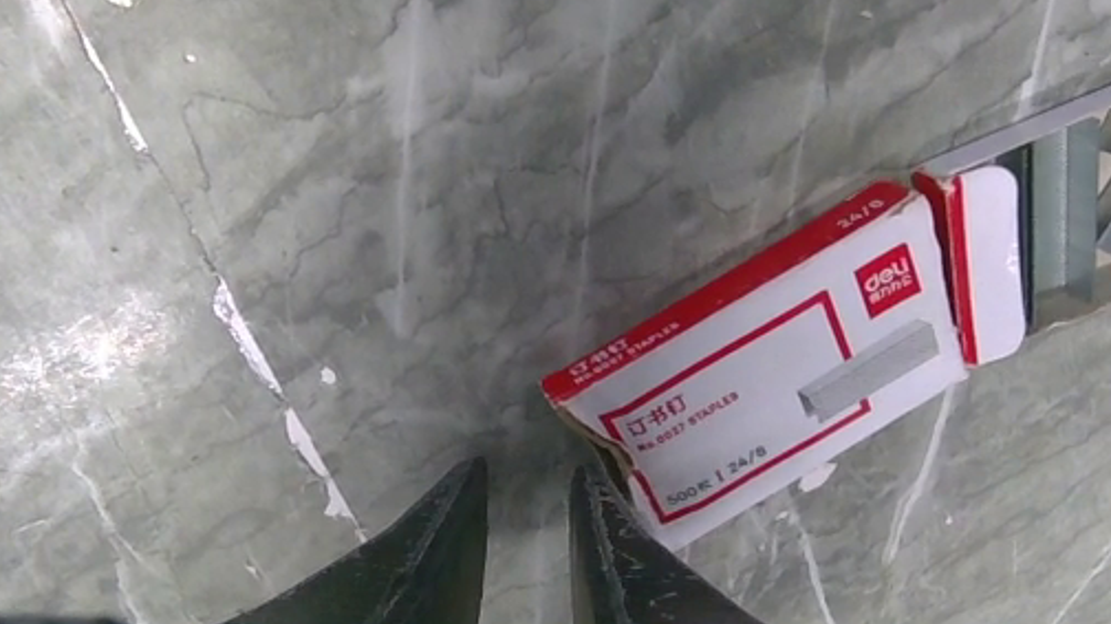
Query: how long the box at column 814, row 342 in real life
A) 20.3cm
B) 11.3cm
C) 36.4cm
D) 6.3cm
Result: D
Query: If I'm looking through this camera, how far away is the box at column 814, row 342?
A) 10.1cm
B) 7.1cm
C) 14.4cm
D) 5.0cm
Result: C
